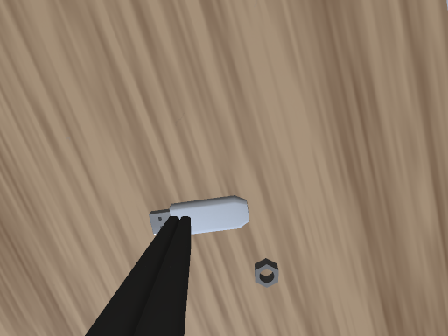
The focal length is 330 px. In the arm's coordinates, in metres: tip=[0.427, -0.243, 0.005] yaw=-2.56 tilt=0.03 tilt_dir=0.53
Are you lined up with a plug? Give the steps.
Plug: pixel (206, 215)
Spot straight below the gripper: (187, 211)
Gap right in the picture ≈ 0.010 m
Gap up in the picture ≈ -0.002 m
Picture right, in the arm's axes = (cos(yaw), sin(yaw)) = (cos(-2.56), sin(-2.56)) = (-0.836, -0.549)
Picture up, in the arm's axes = (-sin(yaw), cos(yaw)) = (0.549, -0.836)
Move = gap right × picture right + gap up × picture up = 0.010 × (-0.836, -0.549) + (-0.002) × (0.549, -0.836) = (-0.009, -0.004) m
Goal = tip + move = (0.427, -0.243) + (-0.009, -0.004) = (0.418, -0.247) m
Distance to move = √((-0.009)² + (-0.004)²) = 0.010 m
Lined up (within 0.02 m)? 0.010 < 0.02, so yes
